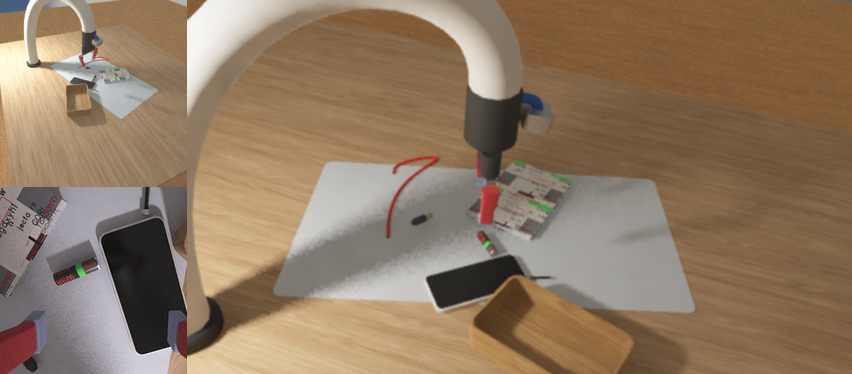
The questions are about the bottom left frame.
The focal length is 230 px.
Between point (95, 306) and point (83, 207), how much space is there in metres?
0.109

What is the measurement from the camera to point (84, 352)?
27.9cm

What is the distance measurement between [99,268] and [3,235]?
0.341ft

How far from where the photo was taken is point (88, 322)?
0.887 feet

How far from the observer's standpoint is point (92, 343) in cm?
27.6

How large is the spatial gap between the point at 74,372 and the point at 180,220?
214 millimetres

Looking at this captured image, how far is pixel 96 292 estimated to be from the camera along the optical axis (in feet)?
0.860

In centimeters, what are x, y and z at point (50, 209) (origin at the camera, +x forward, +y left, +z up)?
(23.6, 4.3, 7.1)

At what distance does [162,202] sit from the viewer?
0.236 metres

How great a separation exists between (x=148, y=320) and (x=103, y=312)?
0.052 m

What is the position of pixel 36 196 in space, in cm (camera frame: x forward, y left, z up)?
(23.4, 5.6, 8.3)

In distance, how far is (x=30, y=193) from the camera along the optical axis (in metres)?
0.234

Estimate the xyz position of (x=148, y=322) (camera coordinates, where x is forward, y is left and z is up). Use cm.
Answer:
(25.7, -6.1, -4.7)

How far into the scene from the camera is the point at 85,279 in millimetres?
260

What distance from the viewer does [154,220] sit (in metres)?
0.233

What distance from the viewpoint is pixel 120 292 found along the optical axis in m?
0.252
